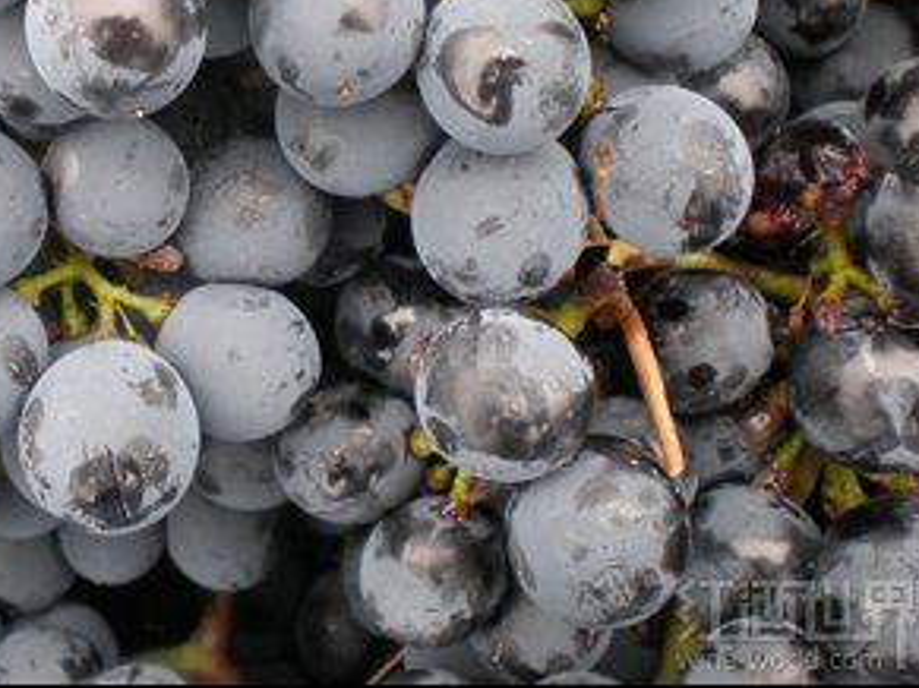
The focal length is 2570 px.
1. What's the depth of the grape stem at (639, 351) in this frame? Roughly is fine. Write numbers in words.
two hundred nine millimetres
